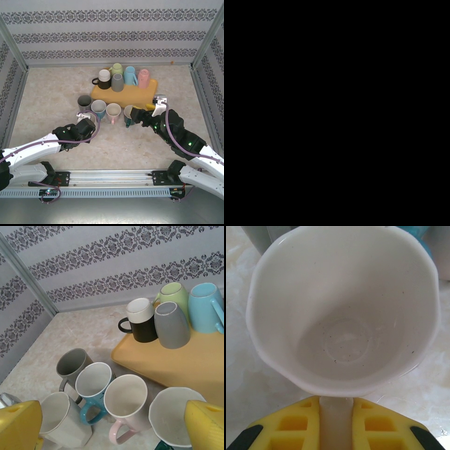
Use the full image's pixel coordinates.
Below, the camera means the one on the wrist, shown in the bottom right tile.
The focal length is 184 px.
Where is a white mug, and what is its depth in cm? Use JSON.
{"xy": [343, 310], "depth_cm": 14.4}
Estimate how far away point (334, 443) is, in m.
0.075
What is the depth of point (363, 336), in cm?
15.2
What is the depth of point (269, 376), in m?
0.184
